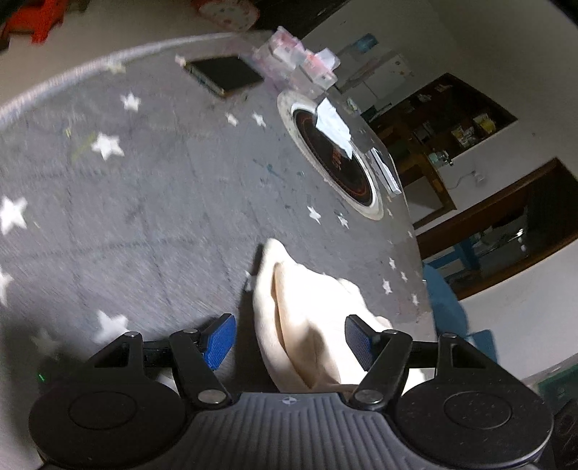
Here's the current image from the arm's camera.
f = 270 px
1. Given the surface at (x=394, y=302) and the surface at (x=115, y=236), return the one closer to the camera. Use a full sentence.
Looking at the surface at (x=394, y=302) and the surface at (x=115, y=236), the camera sits closer to the surface at (x=115, y=236).
2. Estimate how far from the lens the surface at (x=241, y=33) is. Use centimeters. Use a full sentence.
In camera coordinates, the surface at (x=241, y=33) has a depth of 50.2 centimetres.
3. The surface at (x=302, y=25) vs the surface at (x=113, y=355): how much deeper into the scene is the first? Use centimeters. Use a full sentence.
How much farther the surface at (x=302, y=25) is than the surface at (x=113, y=355) from the camera: 321.6 centimetres.
4. Tell me how far into the scene the surface at (x=412, y=194) sits, measured from the camera. Use centimeters. Use a full sentence.
Looking through the camera, the surface at (x=412, y=194) is about 293.8 centimetres away.
5. depth of the surface at (x=161, y=114)
Use centimeters. Use a full sentence.
From the viewpoint of this photo, the surface at (x=161, y=114) is 20.8 centimetres away.
6. What's the spatial distance between the surface at (x=302, y=25) and the surface at (x=113, y=355)? Use centimeters. Use a full sentence.
The actual distance between the surface at (x=302, y=25) and the surface at (x=113, y=355) is close to 503.0 centimetres.
